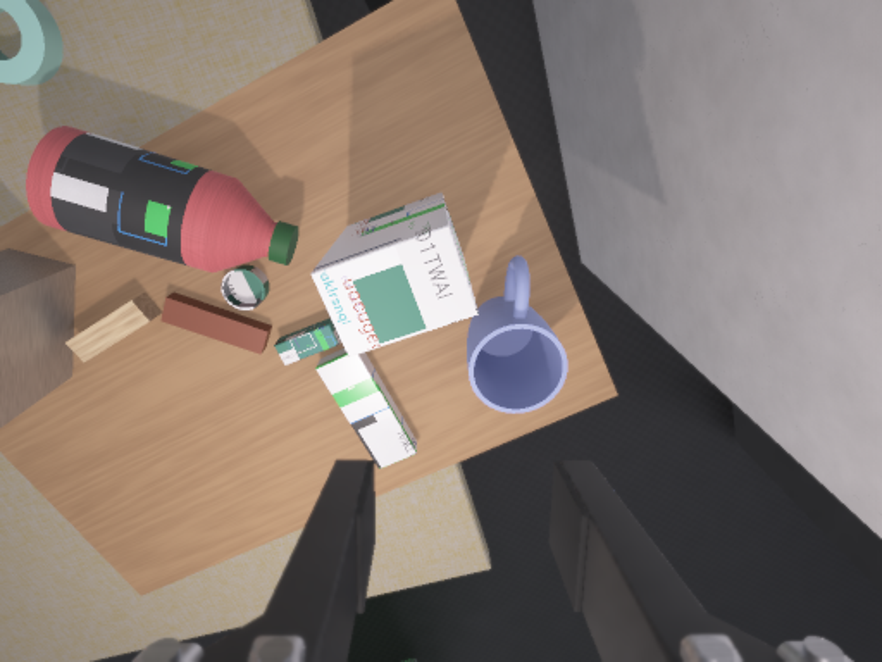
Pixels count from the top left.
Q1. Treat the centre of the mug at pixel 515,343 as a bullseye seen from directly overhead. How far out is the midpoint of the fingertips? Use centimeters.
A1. roughly 9.0 cm

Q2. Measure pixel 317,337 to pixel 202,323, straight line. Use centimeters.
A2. roughly 9.4 cm

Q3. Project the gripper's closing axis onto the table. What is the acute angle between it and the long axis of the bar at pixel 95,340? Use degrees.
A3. roughly 32°

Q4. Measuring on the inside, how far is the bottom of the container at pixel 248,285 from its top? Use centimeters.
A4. roughly 1.1 cm

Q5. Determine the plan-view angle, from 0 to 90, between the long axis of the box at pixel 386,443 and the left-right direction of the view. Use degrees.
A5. roughly 65°

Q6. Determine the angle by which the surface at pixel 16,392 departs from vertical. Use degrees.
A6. roughly 0°

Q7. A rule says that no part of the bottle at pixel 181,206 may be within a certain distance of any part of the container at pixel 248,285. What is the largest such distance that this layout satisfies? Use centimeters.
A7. roughly 1.0 cm

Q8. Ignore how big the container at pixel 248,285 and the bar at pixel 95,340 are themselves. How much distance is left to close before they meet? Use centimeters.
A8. roughly 6.1 cm

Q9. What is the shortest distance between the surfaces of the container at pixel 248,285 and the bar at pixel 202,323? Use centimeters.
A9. roughly 1.1 cm

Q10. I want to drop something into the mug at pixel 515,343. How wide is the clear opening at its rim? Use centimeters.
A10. roughly 6.4 cm

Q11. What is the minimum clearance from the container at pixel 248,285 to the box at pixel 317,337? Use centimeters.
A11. roughly 3.4 cm

